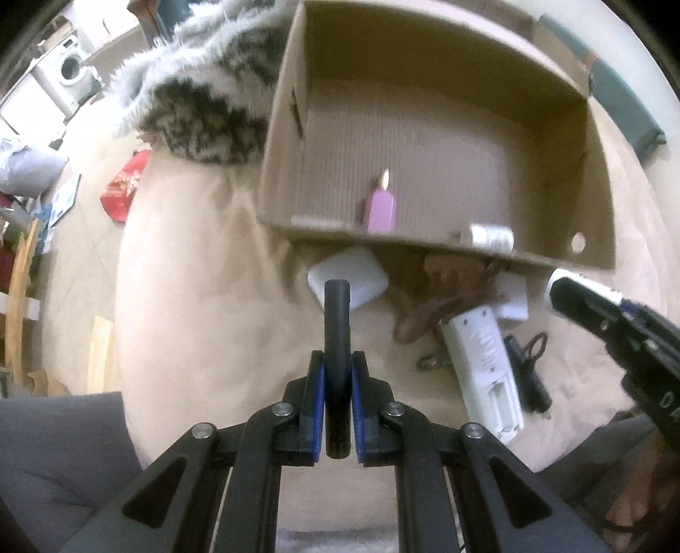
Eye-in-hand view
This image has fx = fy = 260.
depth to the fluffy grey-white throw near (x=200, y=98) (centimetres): 17.5
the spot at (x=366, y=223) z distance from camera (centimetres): 21.6
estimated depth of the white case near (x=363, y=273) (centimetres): 20.0
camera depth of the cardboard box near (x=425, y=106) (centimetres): 21.7
